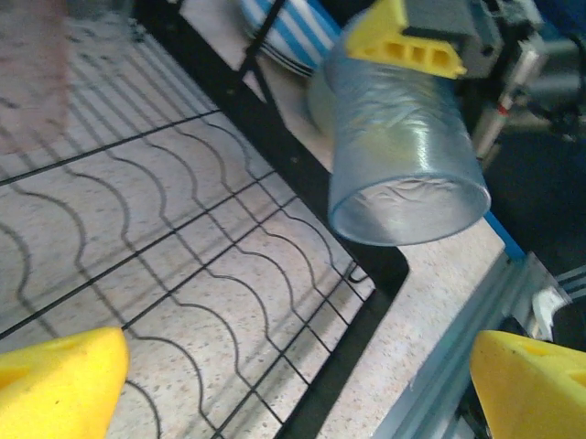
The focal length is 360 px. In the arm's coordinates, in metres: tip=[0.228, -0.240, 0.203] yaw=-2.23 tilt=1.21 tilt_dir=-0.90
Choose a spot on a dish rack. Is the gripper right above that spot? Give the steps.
Dish rack: at (169, 223)
Going straight down, the gripper lands at: (141, 432)
Error right in the picture ≈ -0.018 m (as if seen from straight overhead; perspective puts the point's pixel right of the landing spot)
Error up in the picture ≈ 0.157 m
Picture right, in the arm's axes = (cos(yaw), sin(yaw)) = (cos(-2.23), sin(-2.23)) = (-0.612, -0.790)
Picture up, in the arm's axes = (-sin(yaw), cos(yaw)) = (0.790, -0.612)
Move = error right × picture right + error up × picture up = -0.018 × (-0.612, -0.790) + 0.157 × (0.790, -0.612) = (0.135, -0.082) m
Goal = tip + move = (0.228, -0.240) + (0.135, -0.082) = (0.363, -0.322) m
Length of the move = √(0.135² + (-0.082)²) = 0.158 m
Lined up (within 0.02 m)? 0.158 ≥ 0.02, so no
